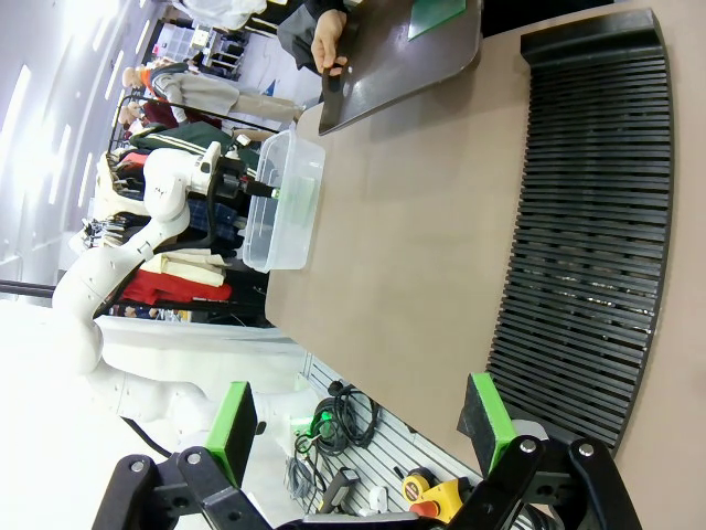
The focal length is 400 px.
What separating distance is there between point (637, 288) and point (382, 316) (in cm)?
42.0

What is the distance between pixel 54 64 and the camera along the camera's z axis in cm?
284.3

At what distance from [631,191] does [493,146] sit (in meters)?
0.218

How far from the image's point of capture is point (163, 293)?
2.051m

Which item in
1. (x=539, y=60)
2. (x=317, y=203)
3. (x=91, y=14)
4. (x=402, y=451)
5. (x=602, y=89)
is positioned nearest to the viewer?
(x=602, y=89)

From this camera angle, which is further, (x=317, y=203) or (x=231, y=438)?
(x=317, y=203)

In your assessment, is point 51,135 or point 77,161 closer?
point 51,135

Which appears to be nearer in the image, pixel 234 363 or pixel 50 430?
pixel 50 430

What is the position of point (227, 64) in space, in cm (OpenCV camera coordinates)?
(-218.1, -362.7, 603.1)

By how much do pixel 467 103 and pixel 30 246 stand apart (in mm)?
4860

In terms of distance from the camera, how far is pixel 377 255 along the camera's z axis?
687 mm

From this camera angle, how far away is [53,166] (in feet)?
12.442

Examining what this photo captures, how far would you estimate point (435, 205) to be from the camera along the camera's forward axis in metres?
0.576

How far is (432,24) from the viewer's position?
0.477 meters

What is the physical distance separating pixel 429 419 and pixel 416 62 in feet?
1.650

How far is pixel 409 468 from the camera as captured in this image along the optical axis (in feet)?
2.410

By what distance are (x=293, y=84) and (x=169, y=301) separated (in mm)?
2702

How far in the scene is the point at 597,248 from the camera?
33.4 cm

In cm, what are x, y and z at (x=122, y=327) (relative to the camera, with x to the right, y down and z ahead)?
(-127.7, 29.8, 194.1)

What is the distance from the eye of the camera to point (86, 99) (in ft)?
14.574

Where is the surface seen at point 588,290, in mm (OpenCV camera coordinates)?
(227, 17, 338)

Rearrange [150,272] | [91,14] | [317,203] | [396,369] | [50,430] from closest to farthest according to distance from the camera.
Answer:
1. [396,369]
2. [317,203]
3. [50,430]
4. [150,272]
5. [91,14]

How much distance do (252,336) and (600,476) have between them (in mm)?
2448
